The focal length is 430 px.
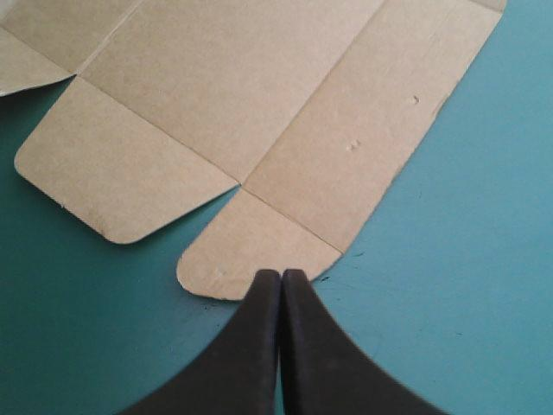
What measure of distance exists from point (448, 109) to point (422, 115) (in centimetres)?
1.6

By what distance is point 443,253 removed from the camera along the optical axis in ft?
0.743

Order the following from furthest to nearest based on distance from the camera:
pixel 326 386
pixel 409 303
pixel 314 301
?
pixel 409 303, pixel 314 301, pixel 326 386

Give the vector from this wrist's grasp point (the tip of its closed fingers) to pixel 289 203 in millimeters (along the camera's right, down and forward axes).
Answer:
(6, -23, 119)

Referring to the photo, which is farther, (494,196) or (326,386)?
(494,196)

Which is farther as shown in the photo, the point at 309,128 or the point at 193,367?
the point at 309,128

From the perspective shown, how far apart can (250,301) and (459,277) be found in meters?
0.161

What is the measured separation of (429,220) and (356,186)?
1.69 inches

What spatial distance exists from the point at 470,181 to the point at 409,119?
0.165 feet

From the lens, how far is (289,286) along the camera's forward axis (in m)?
0.106

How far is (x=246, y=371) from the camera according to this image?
2.81 inches

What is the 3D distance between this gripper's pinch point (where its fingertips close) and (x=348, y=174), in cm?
13.7

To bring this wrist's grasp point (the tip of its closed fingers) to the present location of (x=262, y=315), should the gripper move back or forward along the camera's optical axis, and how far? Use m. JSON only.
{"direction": "back", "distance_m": 0.031}

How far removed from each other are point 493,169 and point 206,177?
0.164 meters

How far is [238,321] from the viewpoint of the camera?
89 millimetres

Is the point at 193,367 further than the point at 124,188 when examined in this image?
No

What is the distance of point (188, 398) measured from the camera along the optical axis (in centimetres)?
6.2

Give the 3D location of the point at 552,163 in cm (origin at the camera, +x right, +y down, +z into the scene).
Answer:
(15.7, -1.3, 24.4)

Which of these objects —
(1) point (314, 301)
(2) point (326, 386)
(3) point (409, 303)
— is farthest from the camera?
(3) point (409, 303)

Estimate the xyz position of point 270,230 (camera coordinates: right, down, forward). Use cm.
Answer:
(-0.3, 2.4, 23.7)

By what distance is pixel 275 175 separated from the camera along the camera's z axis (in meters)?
0.247

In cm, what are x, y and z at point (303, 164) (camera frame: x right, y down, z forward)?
(1.6, -1.3, 24.9)

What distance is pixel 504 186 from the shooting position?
0.240 meters

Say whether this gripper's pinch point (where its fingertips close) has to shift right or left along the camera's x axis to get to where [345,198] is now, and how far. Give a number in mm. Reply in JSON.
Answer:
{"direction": "right", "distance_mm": 38}

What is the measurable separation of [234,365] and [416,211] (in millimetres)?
183

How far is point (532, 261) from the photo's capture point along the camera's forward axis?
22.6 centimetres

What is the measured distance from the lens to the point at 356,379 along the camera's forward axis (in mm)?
69
